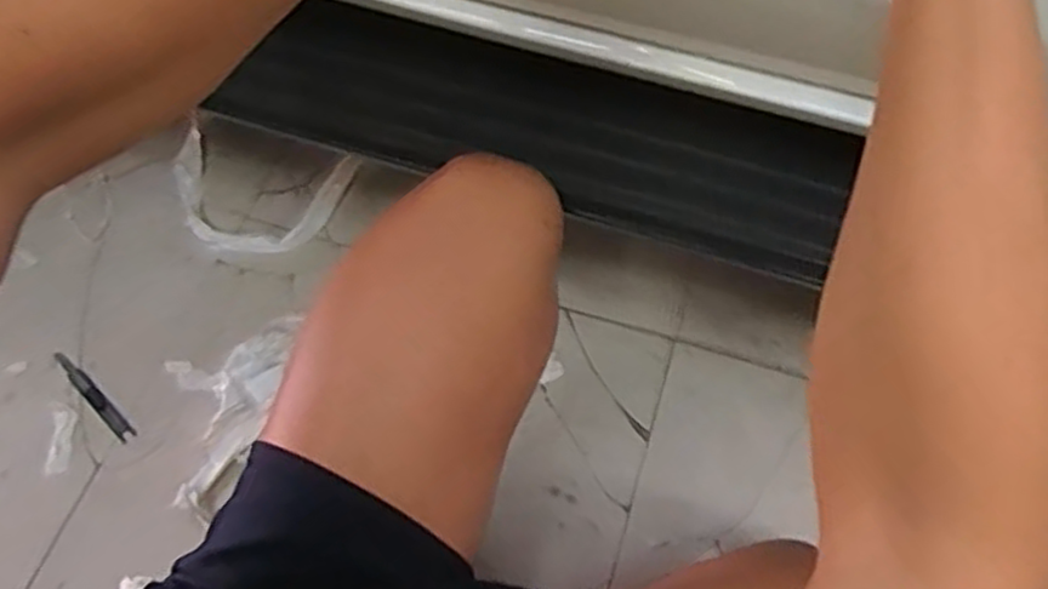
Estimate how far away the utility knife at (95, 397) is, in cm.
103.2
